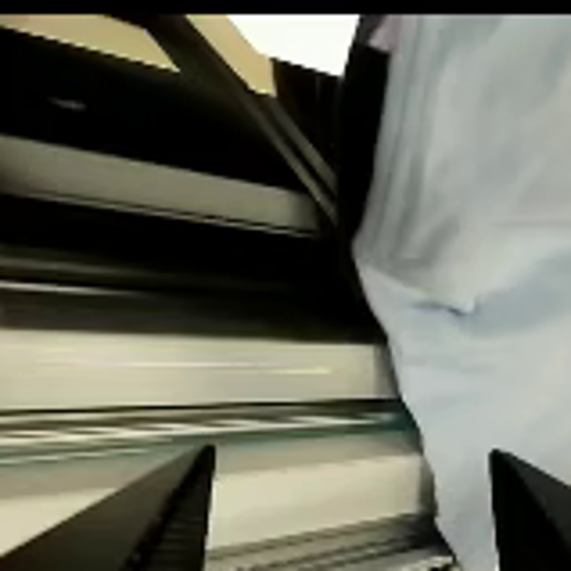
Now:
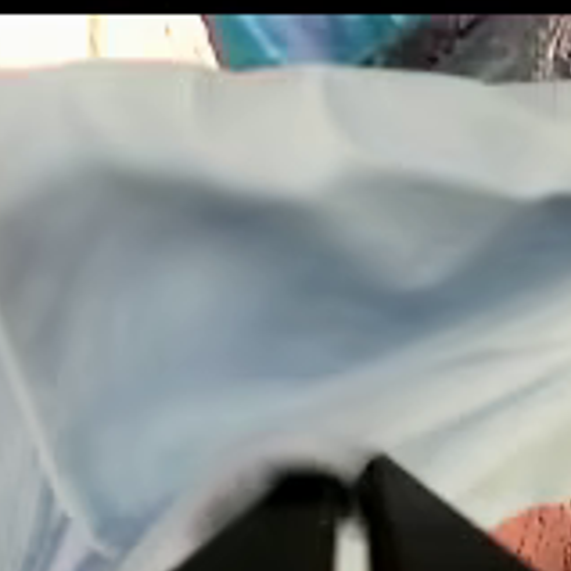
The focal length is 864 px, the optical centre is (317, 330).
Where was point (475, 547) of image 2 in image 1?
on the gripper
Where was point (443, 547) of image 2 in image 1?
on the gripper
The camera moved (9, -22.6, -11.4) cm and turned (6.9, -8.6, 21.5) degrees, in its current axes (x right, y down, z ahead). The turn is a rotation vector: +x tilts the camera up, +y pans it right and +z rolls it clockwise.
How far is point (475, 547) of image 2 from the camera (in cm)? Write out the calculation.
Same point in image 1: it moves with the camera, so can't triangulate
Depth ≈ 12.5 cm
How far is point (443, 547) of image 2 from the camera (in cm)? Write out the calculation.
Same point in image 1: it moves with the camera, so can't triangulate
Depth ≈ 12.3 cm
